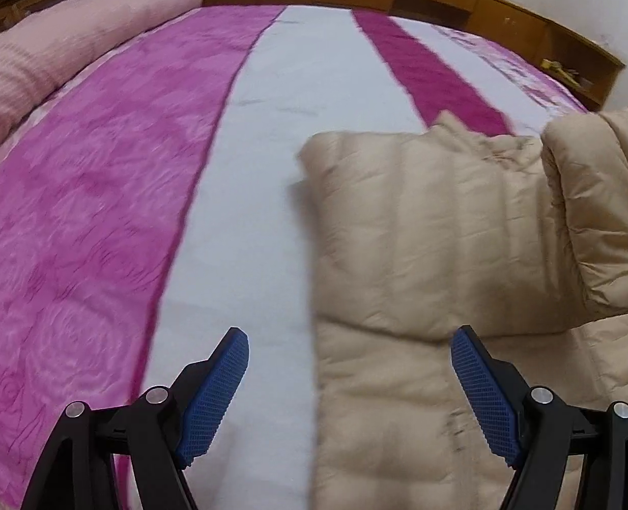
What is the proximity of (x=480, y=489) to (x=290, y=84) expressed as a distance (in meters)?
0.54

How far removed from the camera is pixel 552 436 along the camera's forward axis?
0.155 ft

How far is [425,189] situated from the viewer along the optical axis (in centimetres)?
20.8

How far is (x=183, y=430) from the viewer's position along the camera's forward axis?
0.214 ft

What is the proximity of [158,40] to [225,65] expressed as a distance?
1.348 feet

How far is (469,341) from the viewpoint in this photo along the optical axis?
9.5cm

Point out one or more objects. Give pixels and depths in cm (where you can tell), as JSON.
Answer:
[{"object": "long pink pillow", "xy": [35, 66]}, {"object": "beige puffer jacket", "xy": [453, 234], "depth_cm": 18.9}, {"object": "bed", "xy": [269, 204], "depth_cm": 28.1}]

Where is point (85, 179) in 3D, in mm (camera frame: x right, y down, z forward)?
(-274, -86, 293)

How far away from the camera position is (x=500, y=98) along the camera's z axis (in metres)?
0.52

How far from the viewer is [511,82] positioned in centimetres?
62.8

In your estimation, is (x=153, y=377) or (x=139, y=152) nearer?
(x=153, y=377)

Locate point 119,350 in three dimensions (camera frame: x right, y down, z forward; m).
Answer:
(-0.136, 0.065, 0.180)

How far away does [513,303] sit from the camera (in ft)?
0.56

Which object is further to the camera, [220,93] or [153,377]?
[220,93]

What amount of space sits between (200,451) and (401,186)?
7.78 inches

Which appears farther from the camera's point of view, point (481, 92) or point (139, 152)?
point (481, 92)

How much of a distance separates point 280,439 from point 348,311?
3.49 inches

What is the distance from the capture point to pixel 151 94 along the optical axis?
1.387ft
